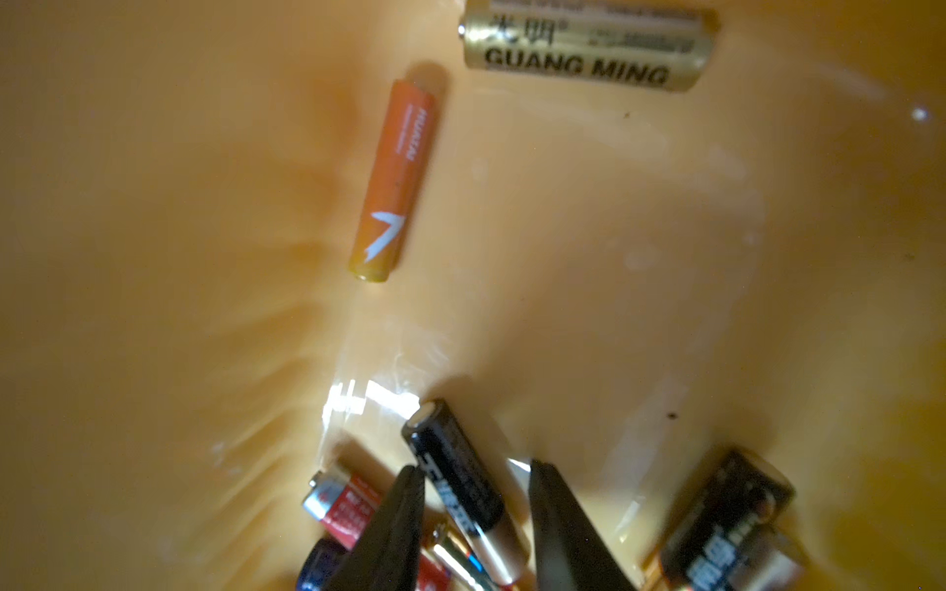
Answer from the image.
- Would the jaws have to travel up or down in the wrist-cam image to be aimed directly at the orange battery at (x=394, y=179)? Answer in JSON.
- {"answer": "up"}
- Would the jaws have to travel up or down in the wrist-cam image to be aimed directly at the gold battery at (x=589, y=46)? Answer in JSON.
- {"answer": "up"}
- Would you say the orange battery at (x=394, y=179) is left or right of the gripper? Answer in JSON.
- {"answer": "left"}
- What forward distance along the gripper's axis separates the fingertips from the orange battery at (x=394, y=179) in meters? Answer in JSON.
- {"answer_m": 0.016}
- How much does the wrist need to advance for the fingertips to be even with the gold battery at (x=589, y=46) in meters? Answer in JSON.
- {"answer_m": 0.015}
